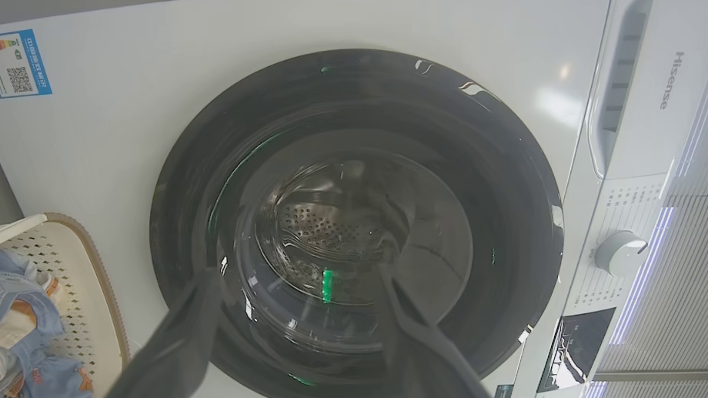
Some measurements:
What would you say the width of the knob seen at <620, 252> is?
It measures about 2.1 in.
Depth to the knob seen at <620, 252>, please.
16.2 in.
